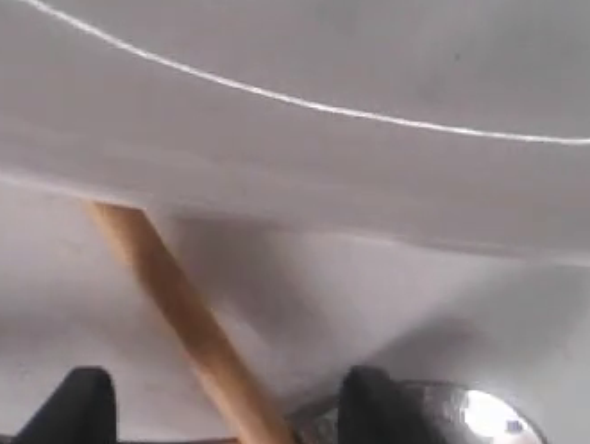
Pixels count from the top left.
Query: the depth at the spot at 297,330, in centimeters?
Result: 14.6cm
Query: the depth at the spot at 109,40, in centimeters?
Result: 13.2cm
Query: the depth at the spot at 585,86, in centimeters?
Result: 15.9cm
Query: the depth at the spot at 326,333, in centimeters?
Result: 14.8cm
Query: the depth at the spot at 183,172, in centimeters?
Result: 13.5cm
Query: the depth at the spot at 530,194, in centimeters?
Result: 15.6cm
